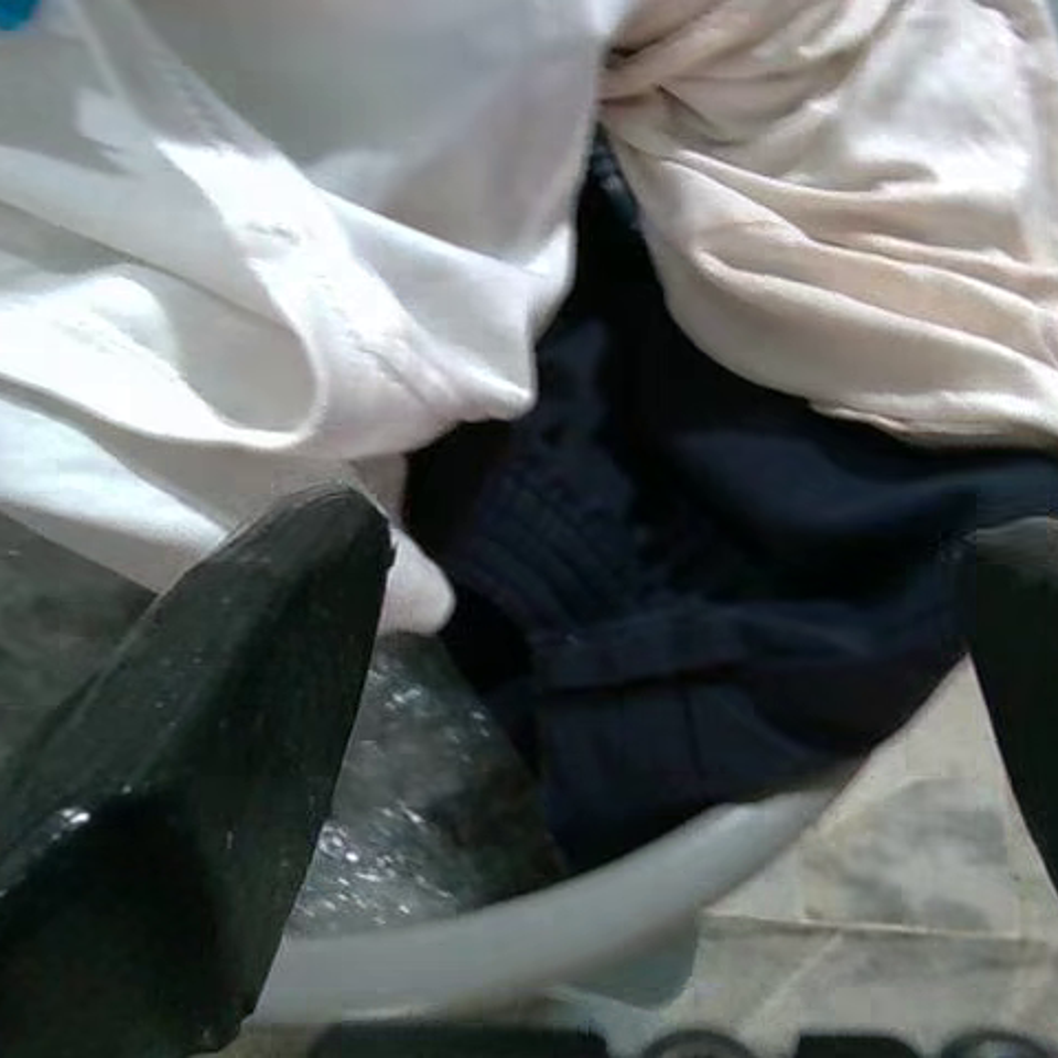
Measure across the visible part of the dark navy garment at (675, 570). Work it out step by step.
True size ~ 12.6 cm
Edges: (459, 435), (909, 717)
Size in the image = sqrt((909 - 459)**2 + (717 - 435)**2) = 531 px
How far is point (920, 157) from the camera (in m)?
0.227
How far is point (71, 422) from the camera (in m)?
0.164
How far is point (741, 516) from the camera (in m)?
0.216
